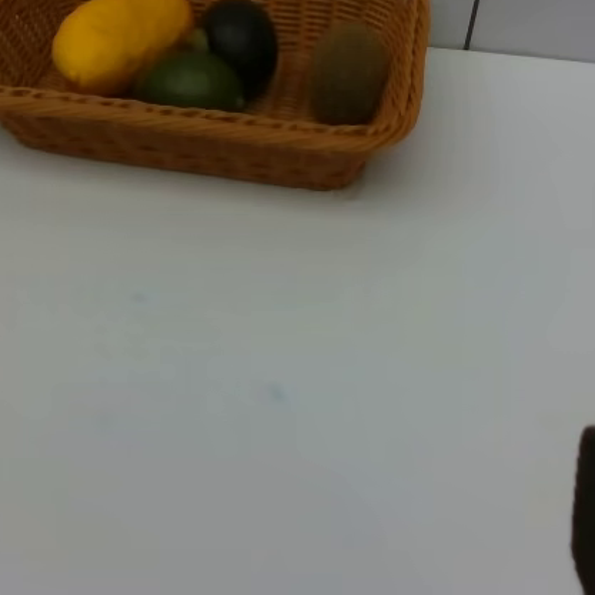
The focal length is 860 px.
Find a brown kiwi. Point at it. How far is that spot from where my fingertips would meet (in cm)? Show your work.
Where the fingertips would meet: pixel (284, 480), depth ≈ 12.0 cm
Brown kiwi: pixel (351, 60), depth ≈ 56.0 cm
Ahead = object depth - fingertip depth = 56.0 - 12.0 = 44.0 cm
Right of the fingertips ≈ 6.1 cm
Down from the fingertips ≈ -16.0 cm
Straight-line distance = √(ahead² + right² + down²) = √(44.0² + 6.1² + (-16.0)²) = 47.2 cm
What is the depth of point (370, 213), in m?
0.540
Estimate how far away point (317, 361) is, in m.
0.460
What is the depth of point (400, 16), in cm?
61.9
